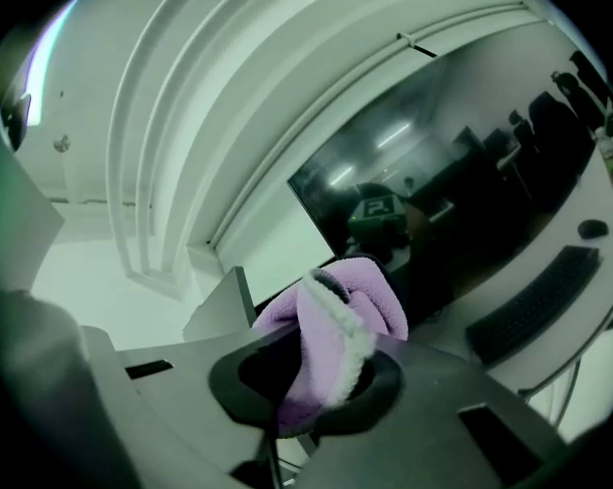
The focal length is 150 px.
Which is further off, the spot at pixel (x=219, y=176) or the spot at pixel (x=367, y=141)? spot at pixel (x=219, y=176)
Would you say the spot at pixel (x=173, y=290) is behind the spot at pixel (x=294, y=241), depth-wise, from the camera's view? yep
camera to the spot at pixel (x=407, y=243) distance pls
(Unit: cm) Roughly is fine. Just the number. 11
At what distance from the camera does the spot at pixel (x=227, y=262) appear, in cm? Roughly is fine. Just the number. 106
